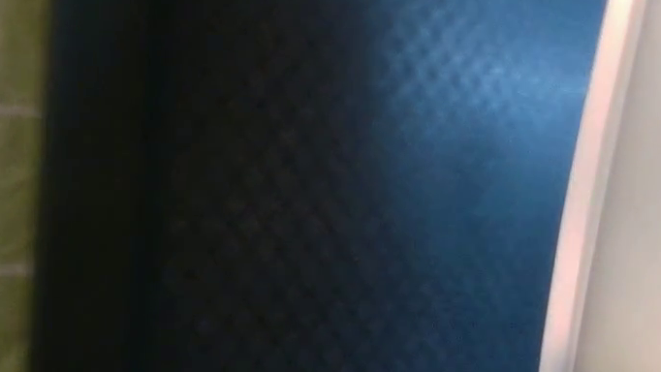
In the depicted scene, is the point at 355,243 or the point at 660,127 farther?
the point at 355,243

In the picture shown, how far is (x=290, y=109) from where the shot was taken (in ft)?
0.789

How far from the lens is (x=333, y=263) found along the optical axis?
259mm

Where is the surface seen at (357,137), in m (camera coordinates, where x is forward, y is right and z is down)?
(0.263, 0.008, -0.015)

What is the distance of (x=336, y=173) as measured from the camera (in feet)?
0.844

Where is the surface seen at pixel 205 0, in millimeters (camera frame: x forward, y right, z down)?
(217, -31, -46)

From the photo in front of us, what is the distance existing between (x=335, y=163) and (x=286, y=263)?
35 mm

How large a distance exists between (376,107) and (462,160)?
5.1cm

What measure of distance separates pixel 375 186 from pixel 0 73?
12.7 cm

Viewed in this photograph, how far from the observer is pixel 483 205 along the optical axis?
12.43 inches

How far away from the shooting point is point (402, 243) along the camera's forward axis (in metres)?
0.284

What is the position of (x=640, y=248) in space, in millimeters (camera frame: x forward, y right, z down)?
(105, 37, 8)

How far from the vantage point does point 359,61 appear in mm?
262

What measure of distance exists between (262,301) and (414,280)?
0.229 feet

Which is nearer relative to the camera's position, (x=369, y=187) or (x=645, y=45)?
(x=645, y=45)

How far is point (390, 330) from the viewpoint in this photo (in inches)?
11.05

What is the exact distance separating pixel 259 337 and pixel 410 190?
0.077 m

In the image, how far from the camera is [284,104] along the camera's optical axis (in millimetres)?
238

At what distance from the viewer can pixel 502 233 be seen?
1.067 feet

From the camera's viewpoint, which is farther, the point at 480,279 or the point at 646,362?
the point at 480,279

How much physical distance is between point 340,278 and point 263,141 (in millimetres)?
53
